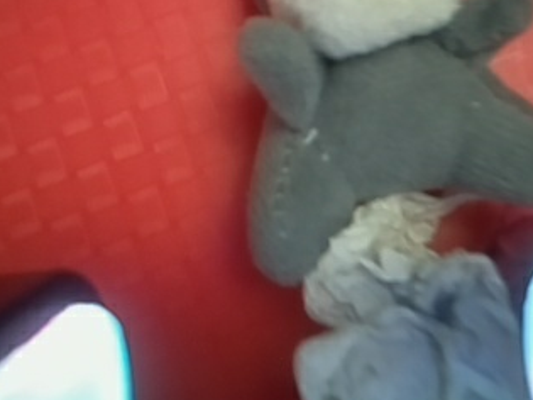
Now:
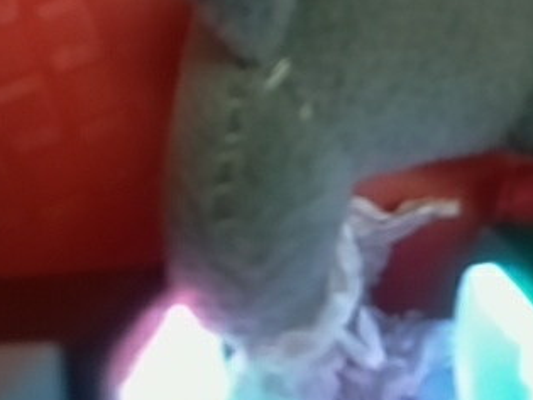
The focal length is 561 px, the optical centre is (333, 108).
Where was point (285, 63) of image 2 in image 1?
[314, 130]
